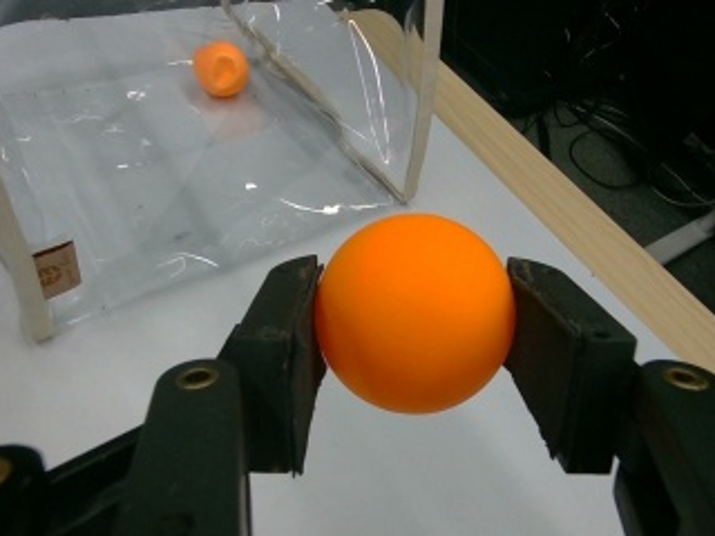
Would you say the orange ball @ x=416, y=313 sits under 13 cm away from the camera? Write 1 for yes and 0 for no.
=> 1
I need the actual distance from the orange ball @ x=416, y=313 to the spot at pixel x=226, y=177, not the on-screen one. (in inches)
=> 11.6 in
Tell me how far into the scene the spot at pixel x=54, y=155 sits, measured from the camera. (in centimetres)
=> The camera is 32.1 cm from the spot at pixel x=54, y=155.
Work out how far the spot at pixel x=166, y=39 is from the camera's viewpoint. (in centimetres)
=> The depth is 41.7 cm.
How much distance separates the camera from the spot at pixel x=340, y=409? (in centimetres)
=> Estimated at 26.3 cm.
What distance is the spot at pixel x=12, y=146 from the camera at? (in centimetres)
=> It's about 31.4 cm away.
